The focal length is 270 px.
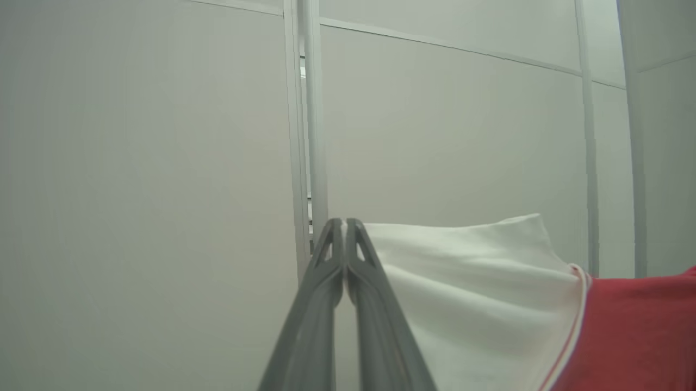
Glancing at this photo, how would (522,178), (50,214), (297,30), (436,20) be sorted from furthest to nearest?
(522,178)
(436,20)
(297,30)
(50,214)

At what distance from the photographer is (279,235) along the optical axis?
559mm

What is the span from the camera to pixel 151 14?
1.557ft

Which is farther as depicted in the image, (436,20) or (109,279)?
(436,20)

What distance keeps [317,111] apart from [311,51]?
13.0 centimetres

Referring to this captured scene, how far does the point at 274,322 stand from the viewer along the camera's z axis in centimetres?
54.9

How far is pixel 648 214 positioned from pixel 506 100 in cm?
63.0

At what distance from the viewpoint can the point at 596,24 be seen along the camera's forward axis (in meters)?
0.903

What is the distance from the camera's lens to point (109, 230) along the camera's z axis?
0.446m

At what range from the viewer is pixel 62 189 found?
0.422 metres

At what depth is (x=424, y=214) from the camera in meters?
0.705

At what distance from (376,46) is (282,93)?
27.3 cm

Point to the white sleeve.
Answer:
[467, 283]

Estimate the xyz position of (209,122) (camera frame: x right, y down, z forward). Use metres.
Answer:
(-0.269, -0.163, 0.512)

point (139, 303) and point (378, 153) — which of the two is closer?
point (139, 303)

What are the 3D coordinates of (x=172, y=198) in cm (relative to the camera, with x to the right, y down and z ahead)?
(-32.4, -1.6, 48.4)

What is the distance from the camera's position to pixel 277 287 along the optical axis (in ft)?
1.816

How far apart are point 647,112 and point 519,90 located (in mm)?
451
